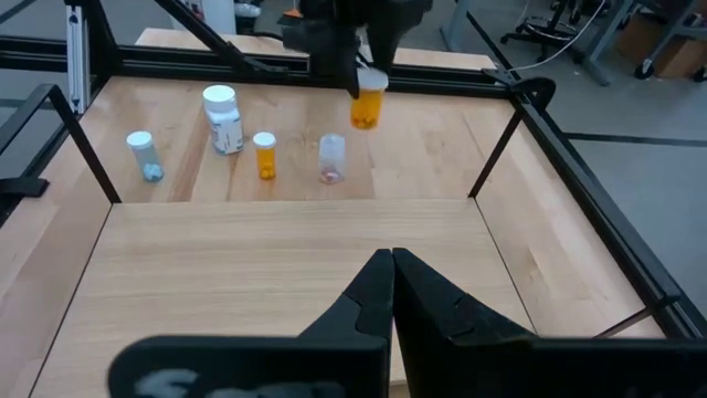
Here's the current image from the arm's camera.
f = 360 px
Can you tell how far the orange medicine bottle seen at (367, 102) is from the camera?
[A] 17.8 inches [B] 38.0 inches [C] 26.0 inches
[A]
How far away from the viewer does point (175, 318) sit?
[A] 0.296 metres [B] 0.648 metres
[A]
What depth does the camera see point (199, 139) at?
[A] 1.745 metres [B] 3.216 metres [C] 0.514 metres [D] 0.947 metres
[C]
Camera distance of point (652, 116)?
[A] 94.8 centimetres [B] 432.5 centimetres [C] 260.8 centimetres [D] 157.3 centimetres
[C]
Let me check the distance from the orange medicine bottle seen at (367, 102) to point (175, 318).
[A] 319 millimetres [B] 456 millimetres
[A]
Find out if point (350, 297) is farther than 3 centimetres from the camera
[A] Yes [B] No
[A]
